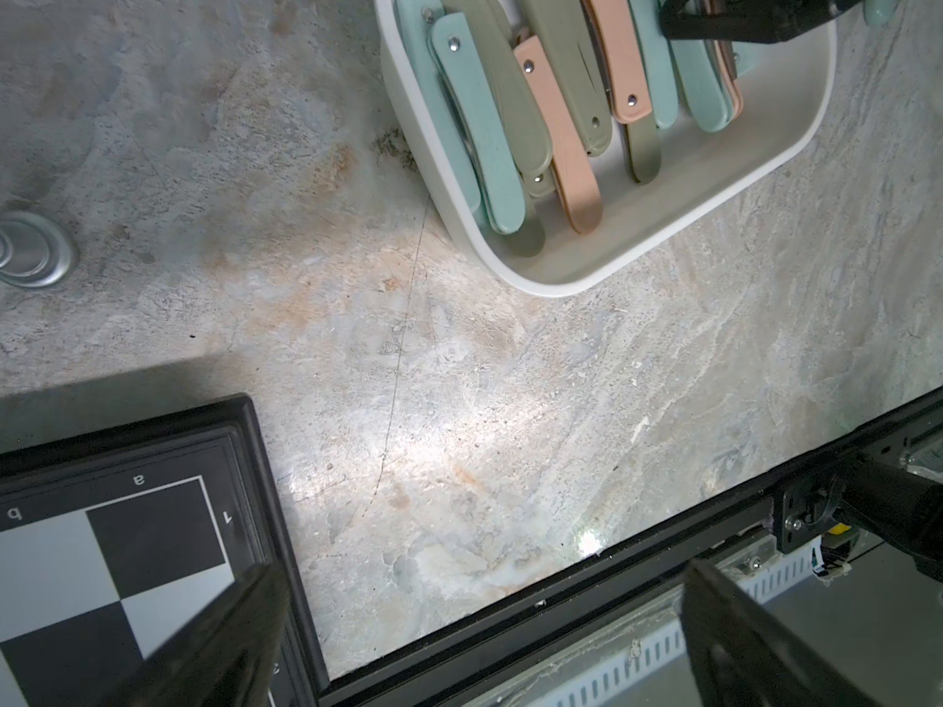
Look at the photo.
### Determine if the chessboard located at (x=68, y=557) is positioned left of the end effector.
yes

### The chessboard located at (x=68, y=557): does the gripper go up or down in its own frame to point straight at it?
down

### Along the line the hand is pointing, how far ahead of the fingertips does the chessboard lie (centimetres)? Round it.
5

